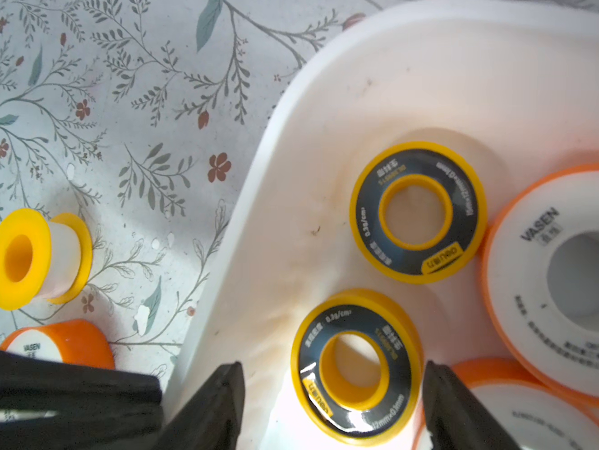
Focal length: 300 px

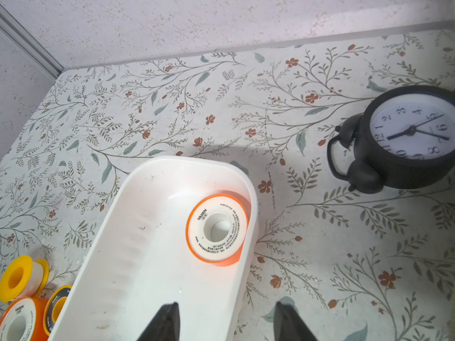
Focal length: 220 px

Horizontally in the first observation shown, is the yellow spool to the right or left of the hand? right
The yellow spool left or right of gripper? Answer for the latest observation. left
